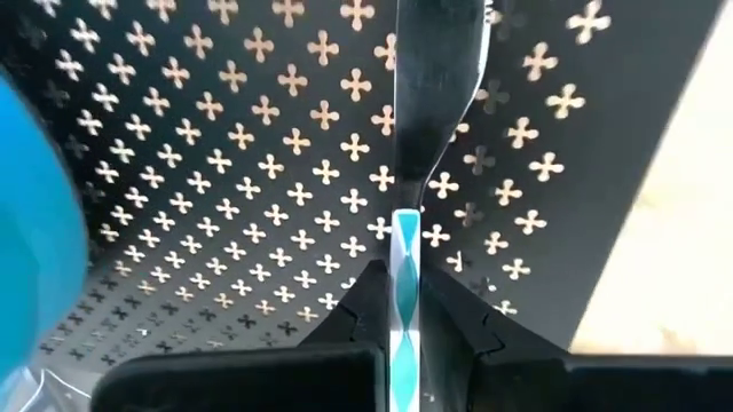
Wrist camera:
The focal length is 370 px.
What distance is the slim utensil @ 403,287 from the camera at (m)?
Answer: 0.097
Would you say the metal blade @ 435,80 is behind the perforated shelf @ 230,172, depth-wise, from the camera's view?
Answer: No
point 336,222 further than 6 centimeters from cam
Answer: Yes
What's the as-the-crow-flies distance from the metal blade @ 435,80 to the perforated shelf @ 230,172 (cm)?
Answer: 6.6
